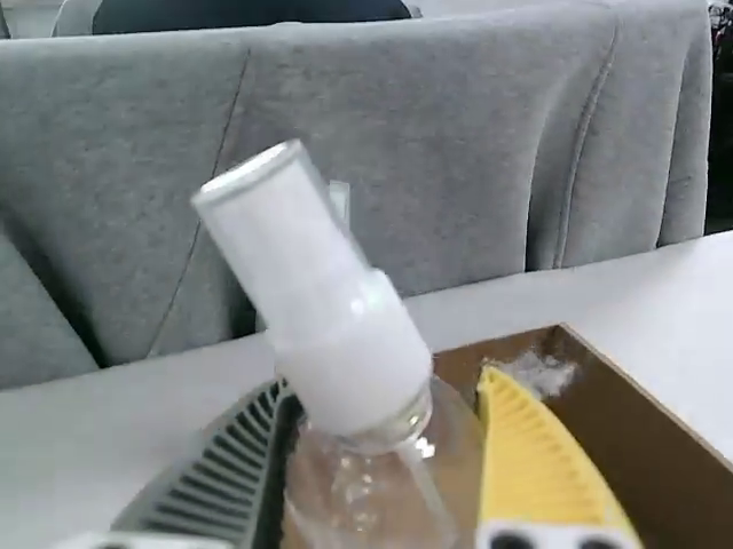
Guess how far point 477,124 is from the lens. Its depth is about 32.7 centimetres.
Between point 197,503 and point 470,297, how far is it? Around 33.0 centimetres, point to point.
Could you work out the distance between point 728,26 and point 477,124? Roughly 170.2 centimetres.
